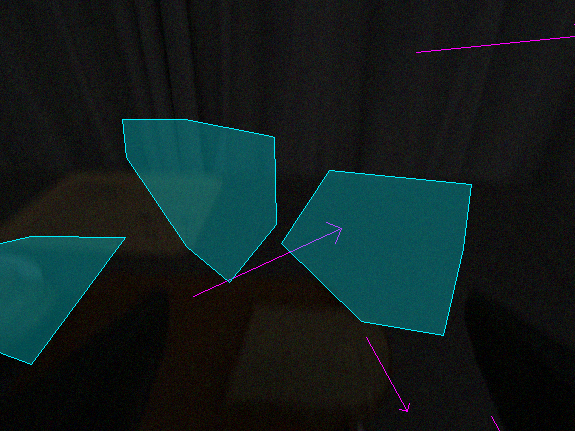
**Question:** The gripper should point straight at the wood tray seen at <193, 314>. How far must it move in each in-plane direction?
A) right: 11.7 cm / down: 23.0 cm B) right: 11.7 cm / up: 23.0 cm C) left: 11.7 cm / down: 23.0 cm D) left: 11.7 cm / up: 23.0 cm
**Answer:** C

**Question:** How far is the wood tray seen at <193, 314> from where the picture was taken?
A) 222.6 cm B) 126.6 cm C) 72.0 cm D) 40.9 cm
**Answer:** D

